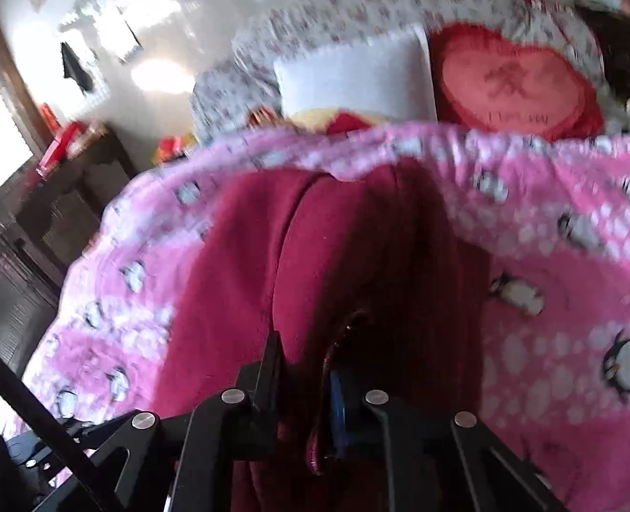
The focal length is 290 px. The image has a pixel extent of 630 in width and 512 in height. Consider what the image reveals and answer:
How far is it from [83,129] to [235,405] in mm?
2283

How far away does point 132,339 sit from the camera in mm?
275

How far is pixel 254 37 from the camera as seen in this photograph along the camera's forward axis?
677 millimetres

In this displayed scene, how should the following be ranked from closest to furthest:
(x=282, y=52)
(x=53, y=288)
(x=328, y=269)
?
(x=328, y=269)
(x=282, y=52)
(x=53, y=288)

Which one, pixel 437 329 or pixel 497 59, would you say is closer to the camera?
pixel 437 329

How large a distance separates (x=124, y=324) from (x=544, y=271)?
42.1 centimetres

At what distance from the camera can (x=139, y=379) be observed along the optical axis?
247 millimetres

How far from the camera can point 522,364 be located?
13.3cm

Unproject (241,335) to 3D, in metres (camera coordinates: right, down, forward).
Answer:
(-0.035, 0.037, 0.131)

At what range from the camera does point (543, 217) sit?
0.204 meters

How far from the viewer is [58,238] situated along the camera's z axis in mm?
1673

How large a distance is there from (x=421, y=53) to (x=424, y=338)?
2.173 ft

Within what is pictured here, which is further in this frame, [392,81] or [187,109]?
[187,109]

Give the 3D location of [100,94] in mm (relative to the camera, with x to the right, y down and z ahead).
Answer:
(-1272, -992, 1206)

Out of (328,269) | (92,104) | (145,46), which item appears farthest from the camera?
(92,104)

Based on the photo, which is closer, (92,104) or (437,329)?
(437,329)

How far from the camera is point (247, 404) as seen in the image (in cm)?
7.3

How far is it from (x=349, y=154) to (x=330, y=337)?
0.309 metres

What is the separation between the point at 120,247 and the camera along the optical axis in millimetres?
336

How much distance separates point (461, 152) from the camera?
30.4 cm

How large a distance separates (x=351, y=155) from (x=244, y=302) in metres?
0.285

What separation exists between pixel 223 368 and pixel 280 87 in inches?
30.21

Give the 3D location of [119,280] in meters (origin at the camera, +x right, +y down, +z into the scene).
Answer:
(-0.239, 0.029, 0.299)
